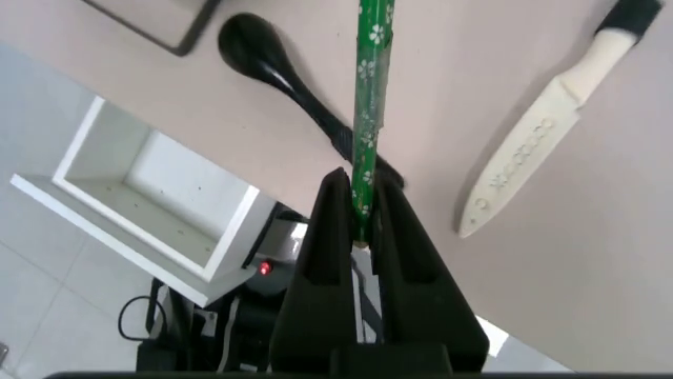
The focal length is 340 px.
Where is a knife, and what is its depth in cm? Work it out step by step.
Location: (550, 117)
Edge pixels: (536, 99), (570, 127)
Apparent size = sqrt((570 - 536)^2 + (127 - 99)^2) = 44 px
True size: about 2.7 cm
Distance = focal length * true size / apparent size = 340 * 2.7 / 44 = 20.9 cm
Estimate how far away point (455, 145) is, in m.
0.219
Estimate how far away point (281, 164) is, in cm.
23.0
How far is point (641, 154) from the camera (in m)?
0.210
